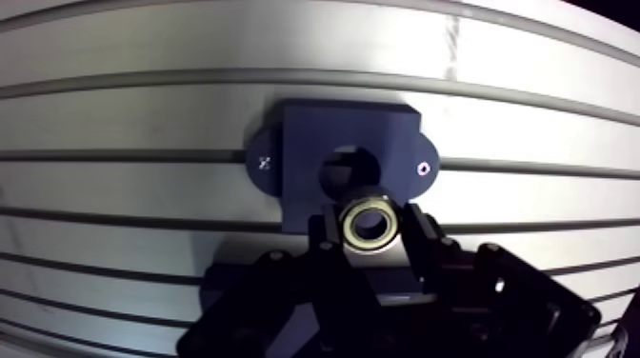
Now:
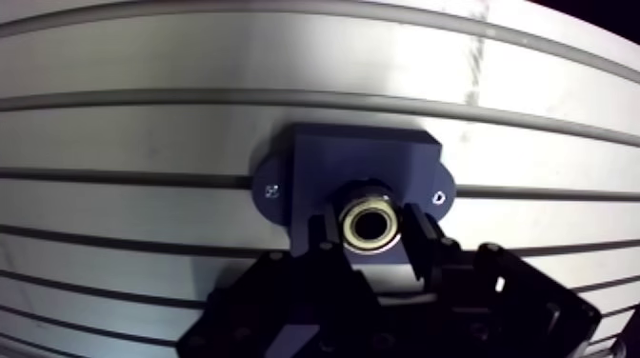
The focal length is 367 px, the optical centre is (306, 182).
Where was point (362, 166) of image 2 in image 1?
[347, 135]
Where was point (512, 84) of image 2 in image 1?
[491, 60]
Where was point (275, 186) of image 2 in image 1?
[267, 158]
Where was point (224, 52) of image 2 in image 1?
[219, 36]
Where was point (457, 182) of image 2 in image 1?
[441, 154]
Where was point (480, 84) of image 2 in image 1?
[457, 59]
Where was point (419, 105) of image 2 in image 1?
[401, 80]
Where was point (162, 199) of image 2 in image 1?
[163, 175]
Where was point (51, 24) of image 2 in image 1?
[61, 15]
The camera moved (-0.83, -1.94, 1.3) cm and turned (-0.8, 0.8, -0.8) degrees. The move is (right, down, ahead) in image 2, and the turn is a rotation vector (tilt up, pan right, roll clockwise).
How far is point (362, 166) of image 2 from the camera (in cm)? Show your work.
Same point in image 1: (347, 135)
Lens distortion: small
With the camera's turn undone = (347, 135) rotated by (0.8, -0.8, 0.8) degrees = (343, 130)
Shift in y = 130 - 166 = -36 px
Pixels from centre = 130 - 182 = -52 px
Depth = (focal length · move down - pixels from centre · move ahead) / shift = (367 · (-1.94) - (-52) · 1.3) / (-36) = (-711.98 - (-67.6)) / (-36) = -644.38 / (-36) = 17.9 cm
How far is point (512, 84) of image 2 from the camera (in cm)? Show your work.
Same point in image 1: (491, 60)
Lens distortion: too large to triangulate
Estimated depth ≈ 18.7 cm
